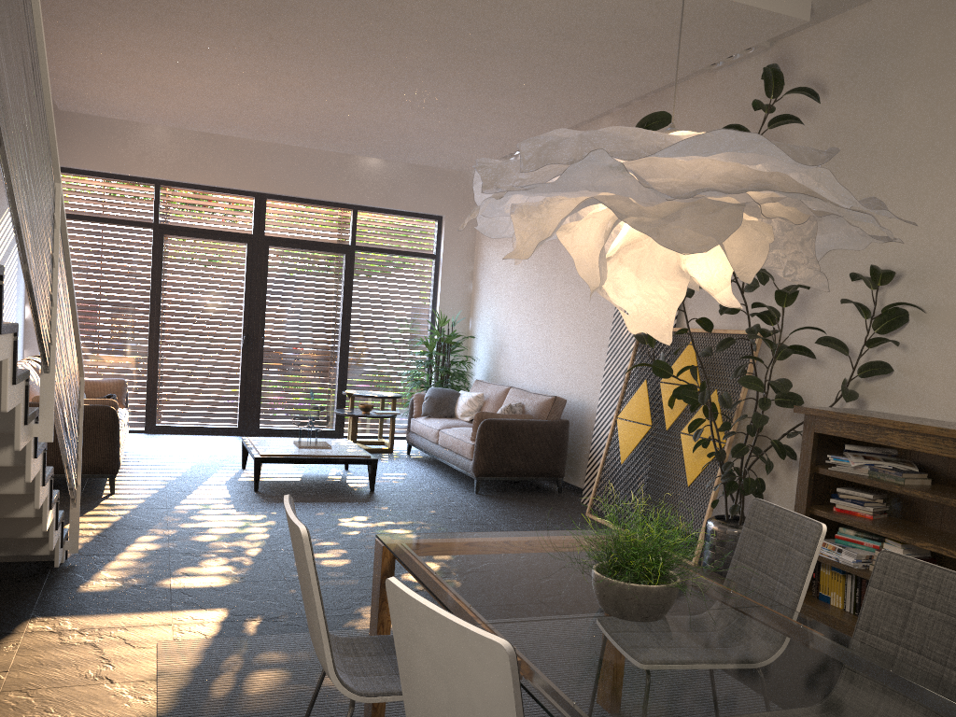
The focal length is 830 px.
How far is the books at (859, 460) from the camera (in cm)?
450.3
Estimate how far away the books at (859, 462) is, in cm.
449.6
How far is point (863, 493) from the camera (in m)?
4.51
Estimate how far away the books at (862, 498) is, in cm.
452.3
